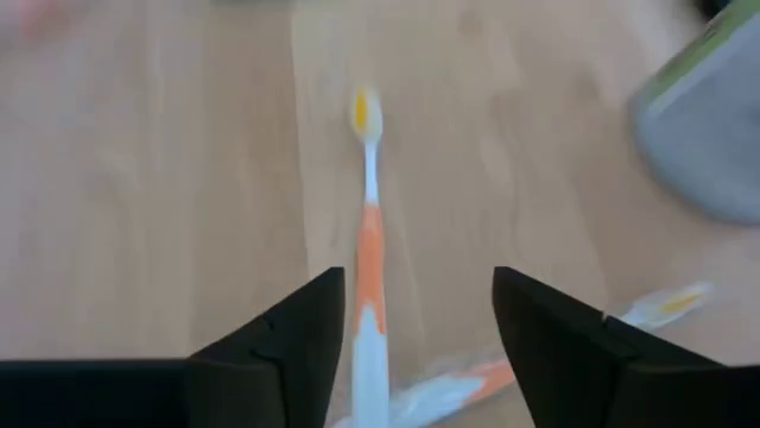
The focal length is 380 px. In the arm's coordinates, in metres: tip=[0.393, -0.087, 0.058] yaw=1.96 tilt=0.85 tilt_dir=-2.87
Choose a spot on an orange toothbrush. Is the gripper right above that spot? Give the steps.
Orange toothbrush: pixel (367, 257)
Where the gripper would land: (389, 324)
Error right in the picture ≈ -0.009 m
Error up in the picture ≈ 0.028 m
Picture right, in the arm's axes = (cos(yaw), sin(yaw)) = (cos(1.96), sin(1.96)) = (-0.379, 0.925)
Picture up, in the arm's axes = (-sin(yaw), cos(yaw)) = (-0.925, -0.379)
Move = error right * picture right + error up * picture up = -0.009 * (-0.379, 0.925) + 0.028 * (-0.925, -0.379) = (-0.022, -0.019) m
Goal = tip + move = (0.393, -0.087) + (-0.022, -0.019) = (0.371, -0.106) m
Length of the move = sqrt((-0.022)^2 + (-0.019)^2) = 0.029 m
Lined up (within 0.02 m)? 0.029 >= 0.02, so no
